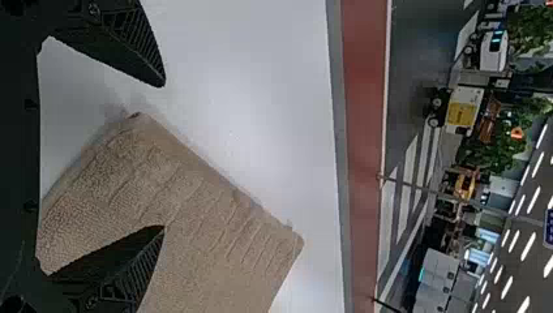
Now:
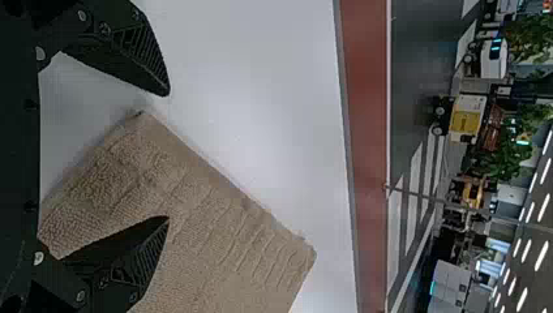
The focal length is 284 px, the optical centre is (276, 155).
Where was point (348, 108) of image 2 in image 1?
[345, 98]
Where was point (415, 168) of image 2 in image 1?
[409, 159]
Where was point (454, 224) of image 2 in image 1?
[446, 214]
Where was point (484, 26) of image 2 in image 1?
[486, 17]
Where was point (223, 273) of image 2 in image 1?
[214, 259]
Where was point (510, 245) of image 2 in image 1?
[499, 236]
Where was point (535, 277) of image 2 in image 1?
[520, 266]
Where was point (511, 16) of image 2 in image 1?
[514, 7]
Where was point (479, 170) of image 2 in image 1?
[473, 162]
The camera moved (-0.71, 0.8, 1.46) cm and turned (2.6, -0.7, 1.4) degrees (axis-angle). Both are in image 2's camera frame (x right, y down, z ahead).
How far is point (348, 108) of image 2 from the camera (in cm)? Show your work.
Match in image 1: (345, 98)
Lens distortion: small
Corrected for the turn = (345, 98) rotated by (-2.6, 0.7, -1.4) degrees = (347, 109)
Parallax in x = 347 - 348 = -1 px, too small to triangulate
Depth by eye ≈ 227.7 cm
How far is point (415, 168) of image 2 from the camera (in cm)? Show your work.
Match in image 1: (409, 159)
Lens distortion: small
Corrected for the turn = (409, 159) rotated by (-2.6, 0.7, -1.4) degrees = (414, 169)
Parallax in x = 414 - 415 = -1 px, too small to triangulate
Depth by eye ≈ 443.2 cm
